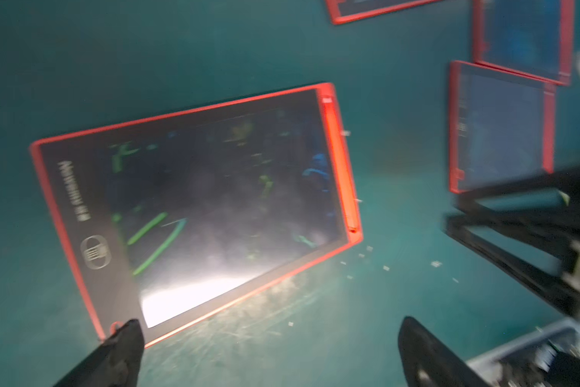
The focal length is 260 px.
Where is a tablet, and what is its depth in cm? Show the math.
Location: (200, 203)
Endpoints: (63, 248), (353, 189)
Size in the image = sqrt((353 - 63)^2 + (248 - 189)^2) = 296 px
Real size ≈ 22.5 cm
Distance from the camera = focal length * real size / size in the image = 260 * 22.5 / 296 = 19.8 cm
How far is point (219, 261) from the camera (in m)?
0.20
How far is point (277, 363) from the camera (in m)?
0.22
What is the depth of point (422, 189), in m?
0.28
